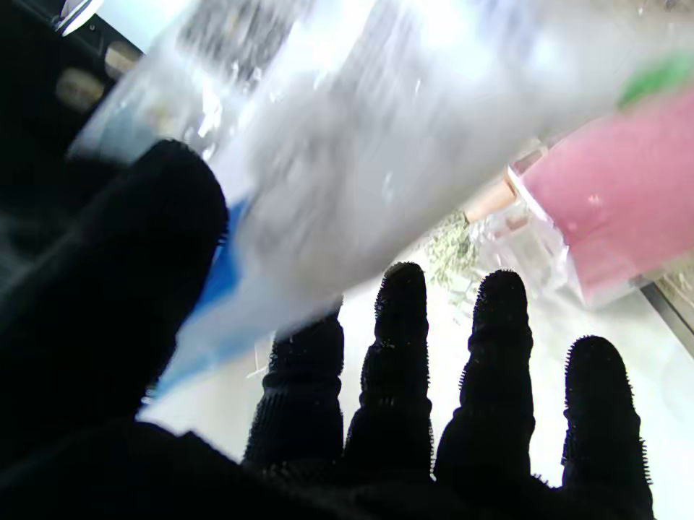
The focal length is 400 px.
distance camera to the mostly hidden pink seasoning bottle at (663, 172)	5.8 inches.
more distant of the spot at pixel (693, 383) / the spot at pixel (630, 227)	The spot at pixel (693, 383).
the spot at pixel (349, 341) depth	29.6 inches.
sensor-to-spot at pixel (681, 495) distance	15.9 inches.
